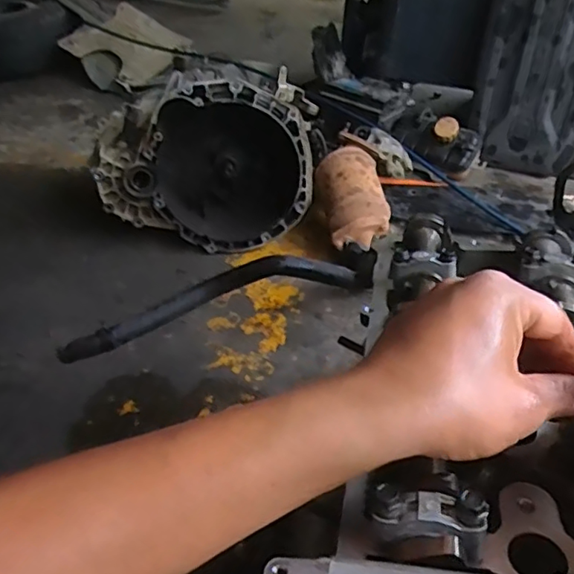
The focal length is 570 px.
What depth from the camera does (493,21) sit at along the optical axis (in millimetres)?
1458

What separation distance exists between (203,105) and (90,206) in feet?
1.552

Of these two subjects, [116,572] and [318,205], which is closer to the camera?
[116,572]

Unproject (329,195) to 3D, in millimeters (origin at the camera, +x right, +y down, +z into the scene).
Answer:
(89, -194, 1195)

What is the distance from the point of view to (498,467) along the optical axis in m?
0.306

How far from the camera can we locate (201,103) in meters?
1.078

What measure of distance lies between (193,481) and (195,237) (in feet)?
3.315

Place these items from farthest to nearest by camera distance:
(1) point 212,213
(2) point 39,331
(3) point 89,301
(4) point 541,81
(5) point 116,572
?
(4) point 541,81
(1) point 212,213
(3) point 89,301
(2) point 39,331
(5) point 116,572

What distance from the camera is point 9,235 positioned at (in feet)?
4.279

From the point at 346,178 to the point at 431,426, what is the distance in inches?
39.62

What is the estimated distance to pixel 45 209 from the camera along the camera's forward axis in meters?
1.351

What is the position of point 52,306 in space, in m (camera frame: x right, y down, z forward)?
(-0.452, 0.038, 1.090)

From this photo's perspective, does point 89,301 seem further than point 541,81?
No

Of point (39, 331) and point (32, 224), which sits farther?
point (32, 224)

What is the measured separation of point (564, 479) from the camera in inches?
11.54

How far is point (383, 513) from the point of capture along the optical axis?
24.7 cm

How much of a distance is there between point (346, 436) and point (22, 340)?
925 millimetres

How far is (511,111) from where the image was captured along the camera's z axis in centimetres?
147.1

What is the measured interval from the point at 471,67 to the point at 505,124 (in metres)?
0.191

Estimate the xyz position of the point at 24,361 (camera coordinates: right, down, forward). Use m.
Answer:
(-0.462, 0.132, 0.996)

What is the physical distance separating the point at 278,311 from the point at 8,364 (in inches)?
19.58

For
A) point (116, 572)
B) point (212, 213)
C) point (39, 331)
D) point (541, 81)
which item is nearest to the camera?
point (116, 572)

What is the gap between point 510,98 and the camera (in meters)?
1.463
